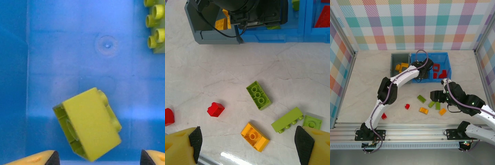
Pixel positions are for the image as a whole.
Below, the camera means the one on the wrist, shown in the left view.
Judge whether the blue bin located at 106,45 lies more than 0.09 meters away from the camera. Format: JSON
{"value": true}

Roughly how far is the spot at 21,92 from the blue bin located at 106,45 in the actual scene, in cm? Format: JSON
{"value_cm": 7.4}

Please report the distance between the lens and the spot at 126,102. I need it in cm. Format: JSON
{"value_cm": 14.2}

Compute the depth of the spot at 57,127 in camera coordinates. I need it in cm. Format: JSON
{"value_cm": 14.4}

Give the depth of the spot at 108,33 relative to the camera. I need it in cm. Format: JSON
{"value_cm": 14.5}

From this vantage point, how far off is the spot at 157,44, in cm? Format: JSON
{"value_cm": 12.9}

